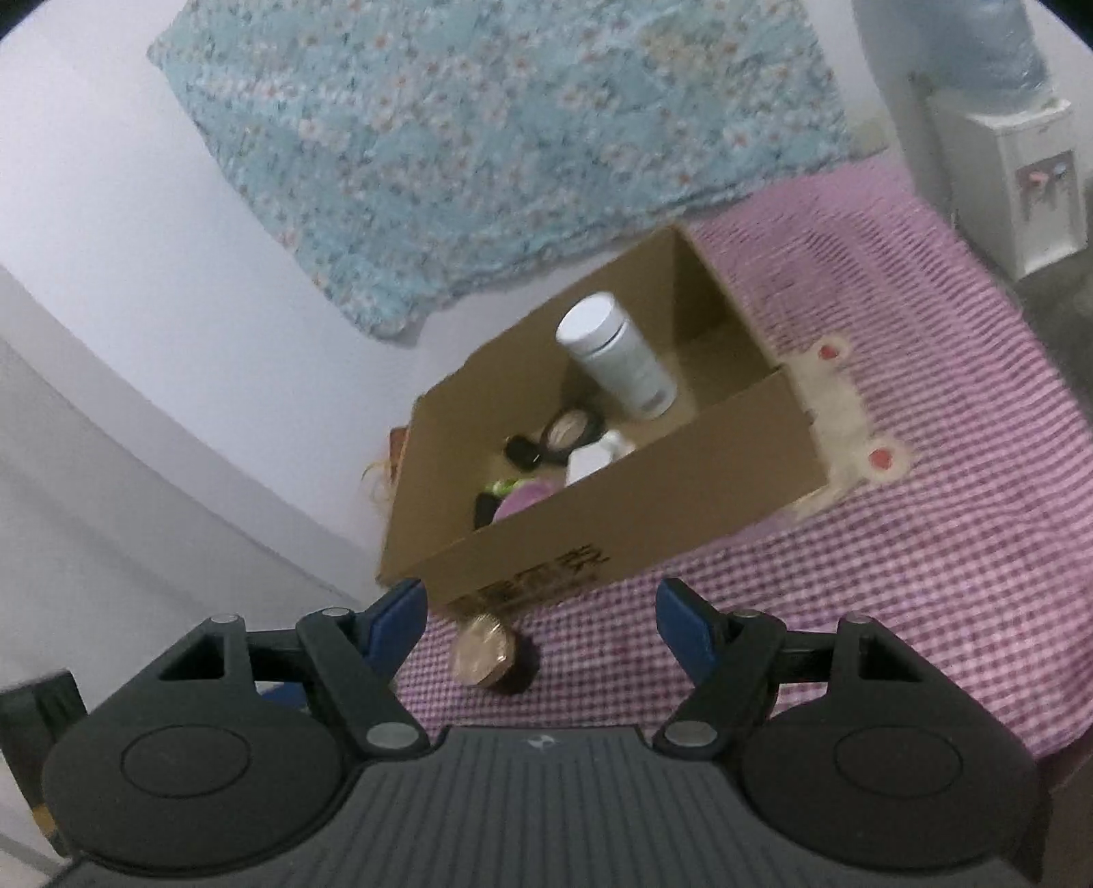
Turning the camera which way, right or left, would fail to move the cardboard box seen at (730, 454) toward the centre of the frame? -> Left
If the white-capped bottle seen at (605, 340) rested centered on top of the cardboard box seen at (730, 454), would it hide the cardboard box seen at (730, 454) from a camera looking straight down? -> No
